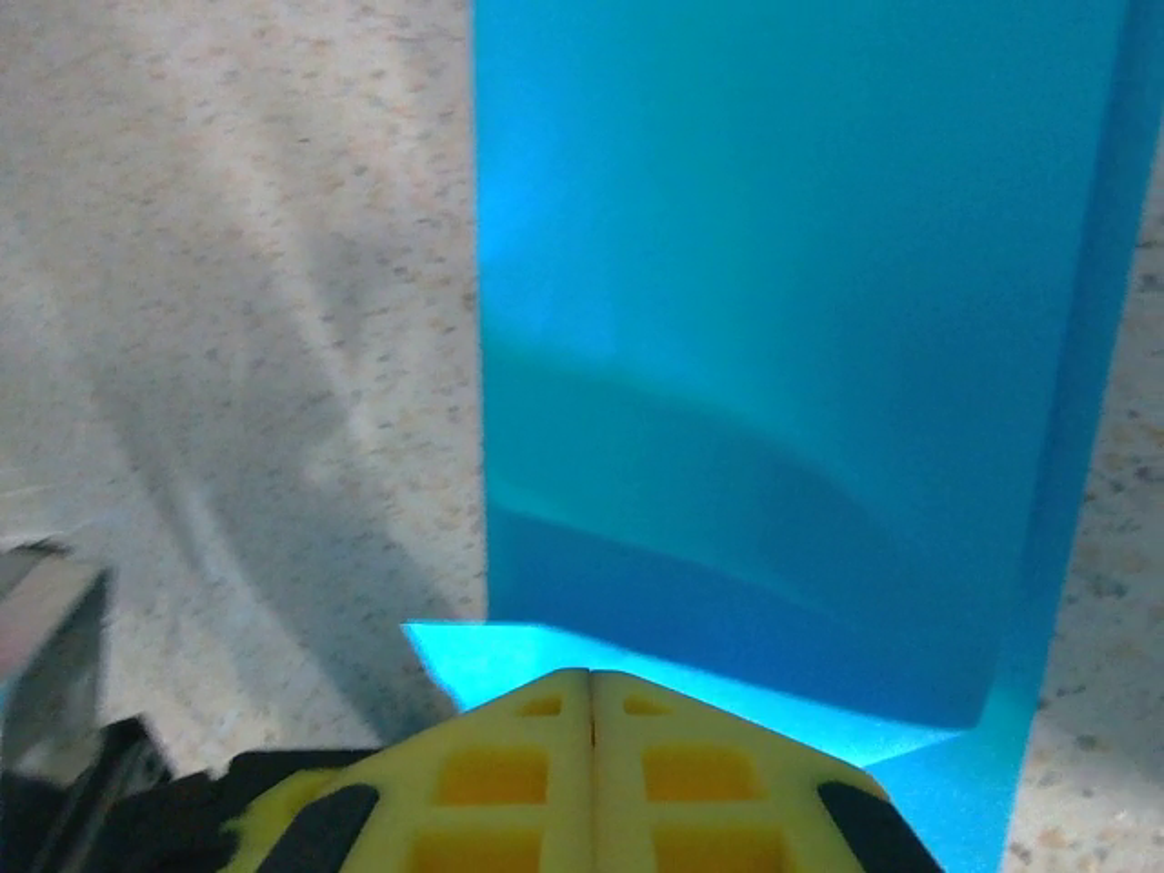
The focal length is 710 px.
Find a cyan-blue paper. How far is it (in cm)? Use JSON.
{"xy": [806, 246], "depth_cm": 10.5}
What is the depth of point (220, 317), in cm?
21.2
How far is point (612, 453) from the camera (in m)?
0.13
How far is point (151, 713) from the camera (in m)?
0.29
